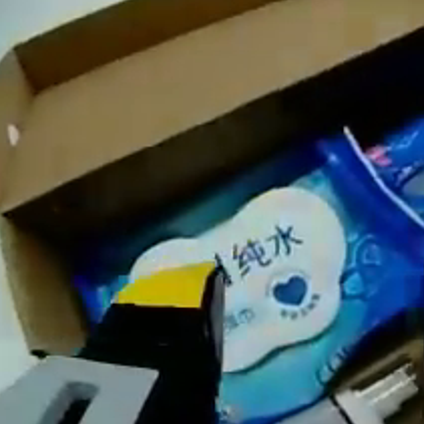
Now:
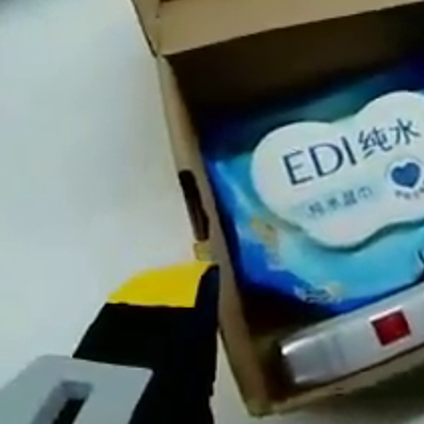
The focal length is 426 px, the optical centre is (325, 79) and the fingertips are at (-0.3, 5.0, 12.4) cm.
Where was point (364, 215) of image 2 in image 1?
[250, 338]
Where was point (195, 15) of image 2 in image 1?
[61, 119]
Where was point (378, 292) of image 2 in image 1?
[275, 414]
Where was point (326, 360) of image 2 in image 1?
out of view
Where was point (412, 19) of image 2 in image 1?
[288, 96]
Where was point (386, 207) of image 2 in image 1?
[272, 330]
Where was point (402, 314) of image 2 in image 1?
out of view
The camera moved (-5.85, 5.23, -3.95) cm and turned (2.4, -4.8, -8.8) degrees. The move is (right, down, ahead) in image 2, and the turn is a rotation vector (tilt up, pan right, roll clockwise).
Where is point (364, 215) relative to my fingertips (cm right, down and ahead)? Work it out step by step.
Same point in image 1: (250, 338)
Lens distortion: too large to triangulate
Depth ≈ 20.5 cm
Right of the camera ≈ 2.0 cm
Down from the camera ≈ 6.8 cm
Offset = (right, down, depth) − fingertips = (2.0, 6.8, 20.5) − (-0.3, 5.0, 12.4) = (2.3, 1.8, 8.1) cm
Would the fingertips close on that exact spot? no
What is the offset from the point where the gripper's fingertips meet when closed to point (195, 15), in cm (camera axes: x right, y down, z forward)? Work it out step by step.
Same point in image 1: (61, 119)
Lens distortion: too large to triangulate
Depth ≈ 25.7 cm
Right of the camera ≈ -8.1 cm
Down from the camera ≈ -4.1 cm
Offset = (right, down, depth) − fingertips = (-8.1, -4.1, 25.7) − (-0.3, 5.0, 12.4) = (-7.8, -9.1, 13.3) cm
Would the fingertips close on that exact spot? no
